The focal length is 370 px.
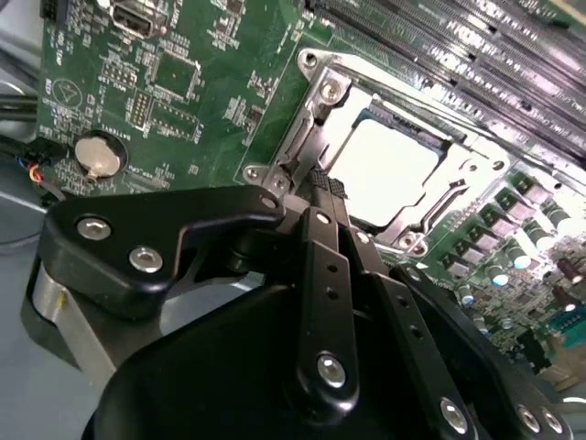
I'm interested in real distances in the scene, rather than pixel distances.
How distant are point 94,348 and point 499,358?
3.68 inches

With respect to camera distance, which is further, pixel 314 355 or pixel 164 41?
pixel 164 41

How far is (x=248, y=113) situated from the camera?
0.499 ft

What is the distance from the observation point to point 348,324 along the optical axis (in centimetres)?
7.5

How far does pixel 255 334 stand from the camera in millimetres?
72

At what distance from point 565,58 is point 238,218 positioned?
5.18 inches

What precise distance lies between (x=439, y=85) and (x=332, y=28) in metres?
0.046

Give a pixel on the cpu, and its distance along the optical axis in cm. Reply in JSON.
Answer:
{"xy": [380, 169], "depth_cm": 15.5}

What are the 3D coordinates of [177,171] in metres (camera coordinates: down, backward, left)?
(-0.022, -0.171, 0.054)

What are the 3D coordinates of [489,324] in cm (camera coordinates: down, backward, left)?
(6.5, -22.1, -12.1)

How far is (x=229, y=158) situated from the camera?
0.165m

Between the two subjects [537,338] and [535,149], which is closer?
[535,149]

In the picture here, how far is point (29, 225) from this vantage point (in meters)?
0.172

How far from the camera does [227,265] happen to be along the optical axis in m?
0.108

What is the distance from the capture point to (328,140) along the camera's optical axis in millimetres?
150

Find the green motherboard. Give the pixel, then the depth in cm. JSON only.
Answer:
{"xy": [197, 102], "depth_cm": 15.1}

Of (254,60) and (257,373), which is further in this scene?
(254,60)

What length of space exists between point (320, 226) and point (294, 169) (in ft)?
0.174

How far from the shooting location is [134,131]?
0.526ft
